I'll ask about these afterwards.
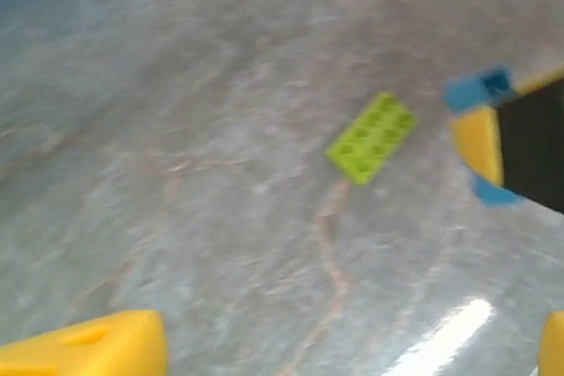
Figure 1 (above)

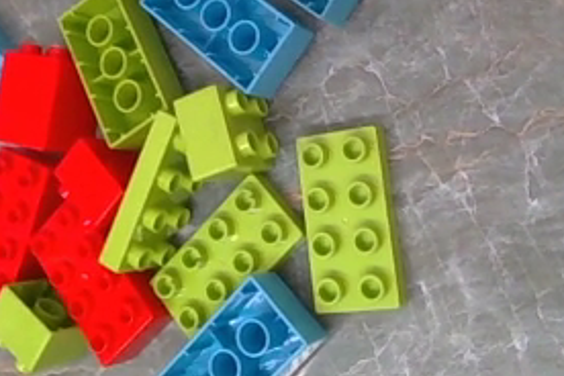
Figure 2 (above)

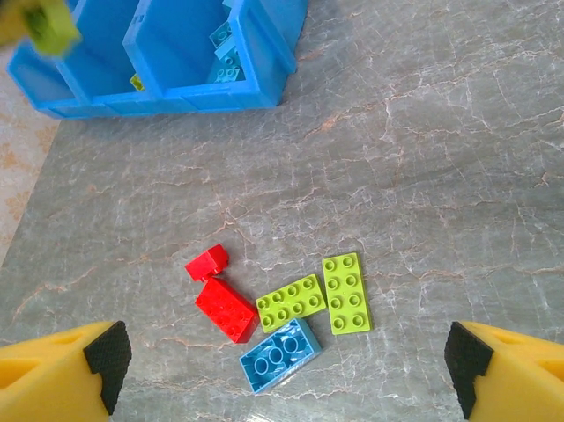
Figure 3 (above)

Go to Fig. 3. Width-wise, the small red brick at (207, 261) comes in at 2.5 cm.
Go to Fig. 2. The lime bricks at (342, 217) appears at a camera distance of 28.5 cm.
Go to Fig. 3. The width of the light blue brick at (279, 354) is 3.5 cm.
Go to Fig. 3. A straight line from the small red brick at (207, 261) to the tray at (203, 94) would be 18.4 cm long.
